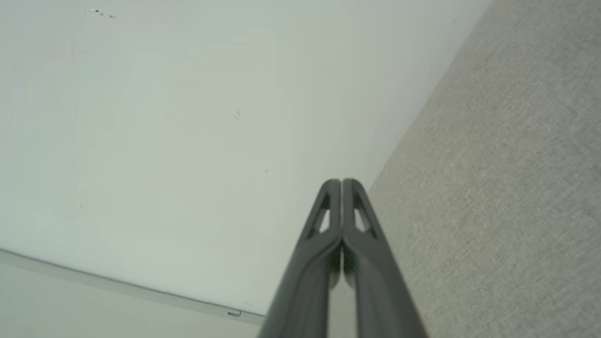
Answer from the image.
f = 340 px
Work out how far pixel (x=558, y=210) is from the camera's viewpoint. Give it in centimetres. 16.1 centimetres
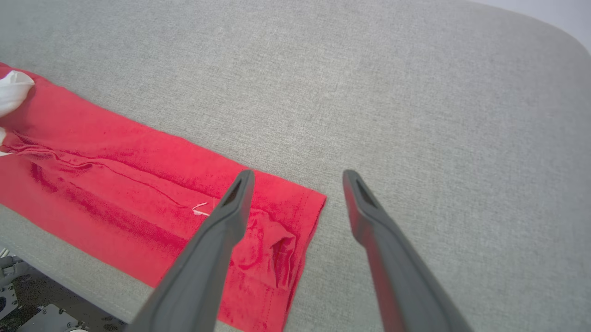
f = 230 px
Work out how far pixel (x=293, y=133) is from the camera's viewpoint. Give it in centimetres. 21.6 centimetres
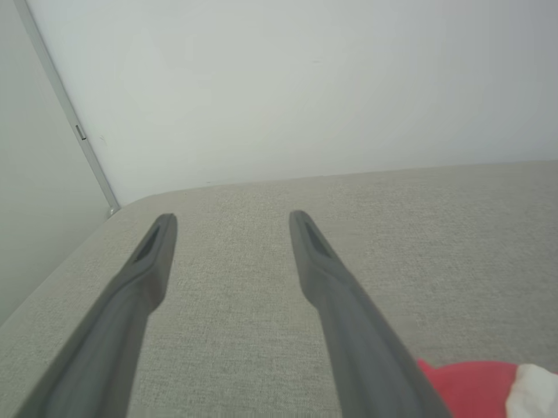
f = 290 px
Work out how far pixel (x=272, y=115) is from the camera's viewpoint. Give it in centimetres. 59.3 centimetres
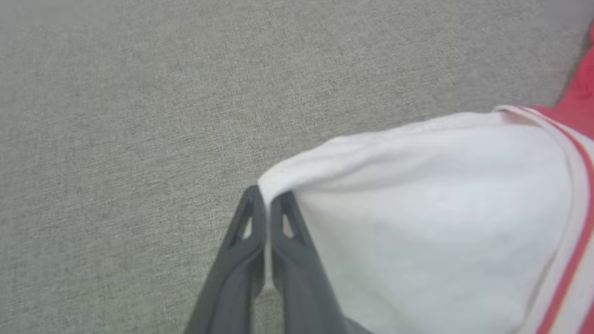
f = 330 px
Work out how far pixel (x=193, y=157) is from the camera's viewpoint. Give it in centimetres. 18.7 centimetres
